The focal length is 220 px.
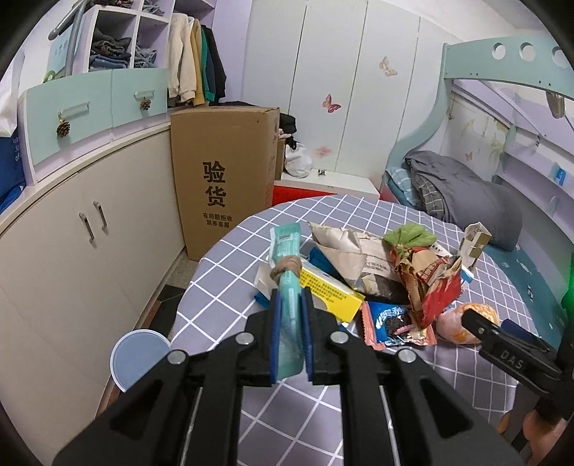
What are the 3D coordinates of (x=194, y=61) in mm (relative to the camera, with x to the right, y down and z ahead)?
(-470, -887, 752)

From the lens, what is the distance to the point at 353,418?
0.04 m

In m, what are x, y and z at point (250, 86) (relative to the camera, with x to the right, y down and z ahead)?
(-0.261, -1.037, 1.222)

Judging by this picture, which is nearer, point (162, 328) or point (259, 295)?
point (259, 295)

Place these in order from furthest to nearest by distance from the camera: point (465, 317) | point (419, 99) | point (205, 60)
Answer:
point (419, 99), point (205, 60), point (465, 317)

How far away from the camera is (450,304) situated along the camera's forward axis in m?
0.23

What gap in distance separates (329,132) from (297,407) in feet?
5.11

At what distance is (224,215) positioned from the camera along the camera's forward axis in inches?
40.11

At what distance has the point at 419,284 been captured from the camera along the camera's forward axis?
189 mm

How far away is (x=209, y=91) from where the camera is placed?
0.89 meters

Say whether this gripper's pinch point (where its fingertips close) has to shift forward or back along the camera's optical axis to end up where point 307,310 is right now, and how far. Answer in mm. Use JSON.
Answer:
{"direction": "back", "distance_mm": 34}

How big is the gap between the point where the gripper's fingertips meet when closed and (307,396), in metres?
0.09

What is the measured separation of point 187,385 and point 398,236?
0.28m

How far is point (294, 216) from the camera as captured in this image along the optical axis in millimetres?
358

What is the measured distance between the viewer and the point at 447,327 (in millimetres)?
173

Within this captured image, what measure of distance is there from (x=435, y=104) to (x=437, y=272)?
1.66m

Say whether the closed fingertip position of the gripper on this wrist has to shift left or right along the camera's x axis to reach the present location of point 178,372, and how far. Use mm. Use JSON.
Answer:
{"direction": "left", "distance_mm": 34}

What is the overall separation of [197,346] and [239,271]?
0.10 meters

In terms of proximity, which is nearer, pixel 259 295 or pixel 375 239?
pixel 259 295

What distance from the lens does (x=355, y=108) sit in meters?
1.27

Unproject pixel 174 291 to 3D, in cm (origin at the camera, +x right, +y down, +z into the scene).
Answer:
(-59.0, 27.1, 101.6)

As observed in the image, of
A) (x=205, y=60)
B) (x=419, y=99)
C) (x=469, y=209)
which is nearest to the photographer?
(x=205, y=60)

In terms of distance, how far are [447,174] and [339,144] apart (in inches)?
30.22

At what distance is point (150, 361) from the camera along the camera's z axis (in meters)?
0.62

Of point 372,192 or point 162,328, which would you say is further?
point 372,192

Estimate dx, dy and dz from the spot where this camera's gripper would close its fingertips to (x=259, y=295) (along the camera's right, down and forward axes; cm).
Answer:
(-2.8, 2.0, 8.3)

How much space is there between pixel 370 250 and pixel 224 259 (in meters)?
0.18
